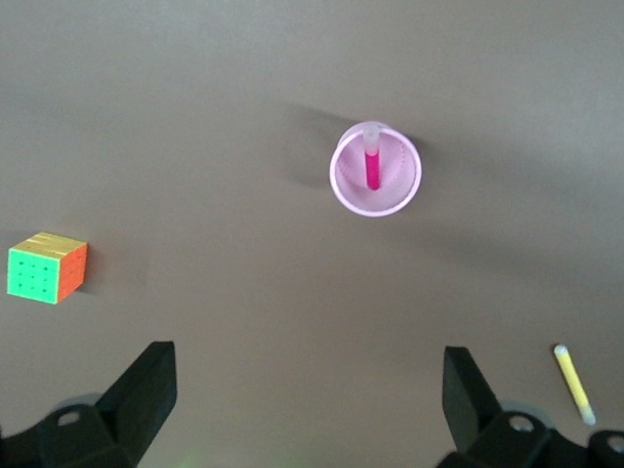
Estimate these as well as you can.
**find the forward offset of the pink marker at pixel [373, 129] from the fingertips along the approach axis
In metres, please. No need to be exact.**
About 0.28m

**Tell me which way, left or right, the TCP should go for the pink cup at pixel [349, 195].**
Right

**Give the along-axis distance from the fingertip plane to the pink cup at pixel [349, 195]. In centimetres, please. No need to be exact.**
About 33cm

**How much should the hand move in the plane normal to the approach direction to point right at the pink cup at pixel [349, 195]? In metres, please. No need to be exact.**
0.02m to the right; 0.04m up

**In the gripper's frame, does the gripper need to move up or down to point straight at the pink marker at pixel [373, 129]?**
Up

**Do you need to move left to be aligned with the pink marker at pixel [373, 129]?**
No

